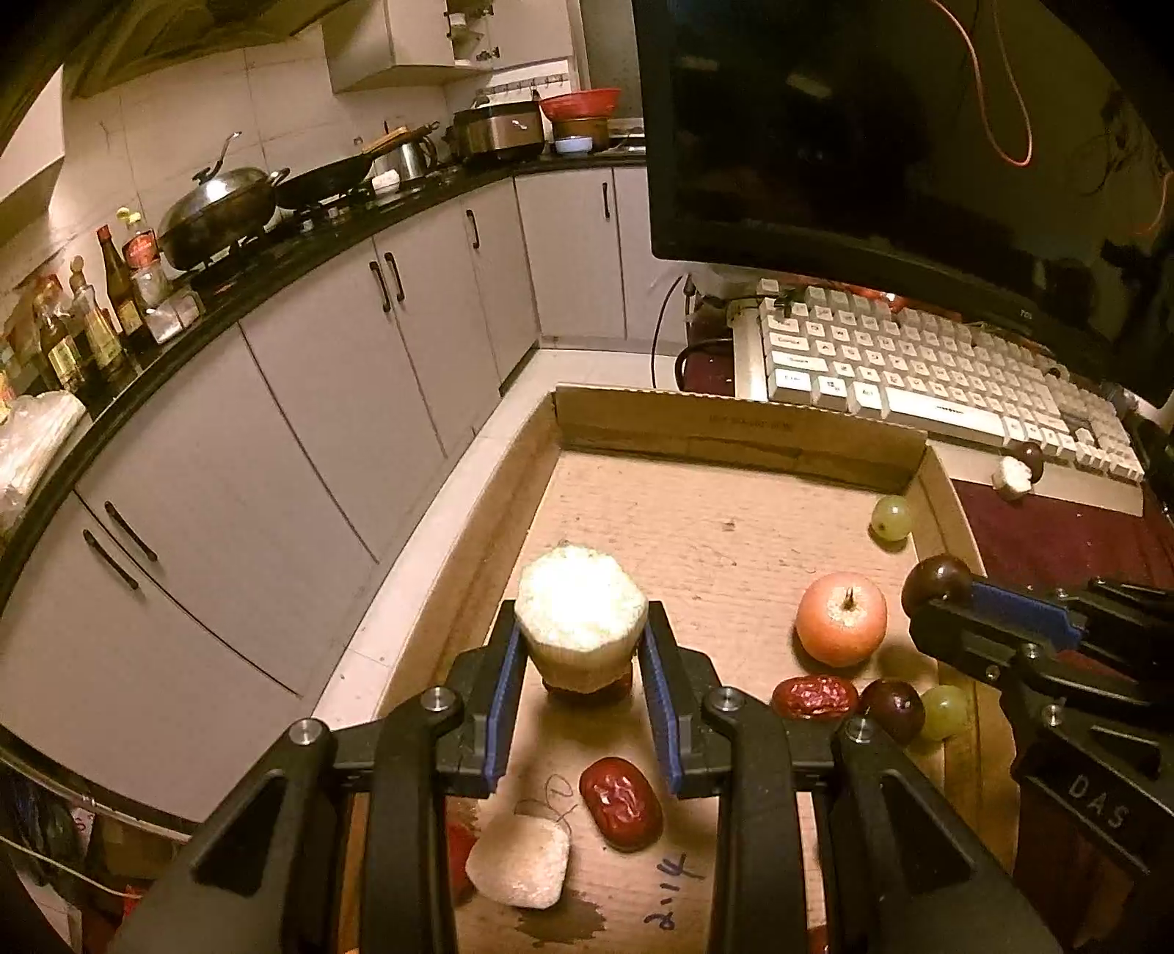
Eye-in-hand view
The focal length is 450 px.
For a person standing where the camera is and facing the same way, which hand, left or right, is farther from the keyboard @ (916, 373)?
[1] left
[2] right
1

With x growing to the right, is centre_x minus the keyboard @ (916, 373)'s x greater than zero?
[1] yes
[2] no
2

